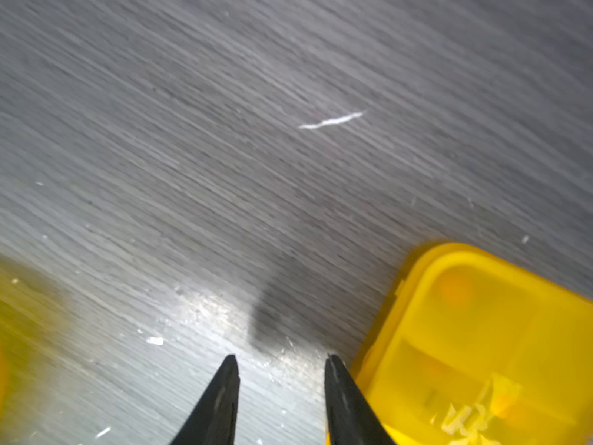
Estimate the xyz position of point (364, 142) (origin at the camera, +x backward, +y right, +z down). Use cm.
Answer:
(-9.3, 2.5, -2.8)

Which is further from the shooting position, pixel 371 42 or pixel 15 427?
pixel 15 427

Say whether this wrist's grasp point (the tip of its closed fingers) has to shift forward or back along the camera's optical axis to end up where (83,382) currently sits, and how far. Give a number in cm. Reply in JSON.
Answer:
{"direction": "forward", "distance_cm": 2.2}

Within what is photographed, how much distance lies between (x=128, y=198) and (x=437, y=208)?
12.3cm

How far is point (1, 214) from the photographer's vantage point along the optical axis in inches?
4.26

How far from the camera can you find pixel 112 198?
10.3cm

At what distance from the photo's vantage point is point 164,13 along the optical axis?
3.64 inches

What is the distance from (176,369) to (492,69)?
16.7 cm

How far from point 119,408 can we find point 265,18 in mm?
172

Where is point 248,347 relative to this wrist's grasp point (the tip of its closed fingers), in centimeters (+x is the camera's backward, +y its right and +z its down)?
(-1.3, -1.9, 0.0)

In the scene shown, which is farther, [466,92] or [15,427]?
[15,427]

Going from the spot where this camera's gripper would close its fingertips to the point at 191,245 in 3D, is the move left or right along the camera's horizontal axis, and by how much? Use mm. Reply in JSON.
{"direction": "left", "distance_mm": 42}

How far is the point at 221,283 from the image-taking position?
0.344 feet

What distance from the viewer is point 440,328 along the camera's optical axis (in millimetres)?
98

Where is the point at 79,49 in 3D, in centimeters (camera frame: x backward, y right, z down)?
(-9.6, -8.6, -6.4)

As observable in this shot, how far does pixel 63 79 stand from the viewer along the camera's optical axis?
0.10 meters

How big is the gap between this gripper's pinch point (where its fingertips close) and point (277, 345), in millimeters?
14

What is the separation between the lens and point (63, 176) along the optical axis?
0.340 feet

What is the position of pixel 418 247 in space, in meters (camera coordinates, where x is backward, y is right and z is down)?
(-0.097, 0.047, 0.009)

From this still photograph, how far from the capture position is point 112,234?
0.11 m

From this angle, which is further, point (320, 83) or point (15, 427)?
point (15, 427)

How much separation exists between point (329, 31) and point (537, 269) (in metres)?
0.11

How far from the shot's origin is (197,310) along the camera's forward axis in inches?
4.23

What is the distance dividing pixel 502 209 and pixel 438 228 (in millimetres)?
23

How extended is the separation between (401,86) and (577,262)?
88 mm
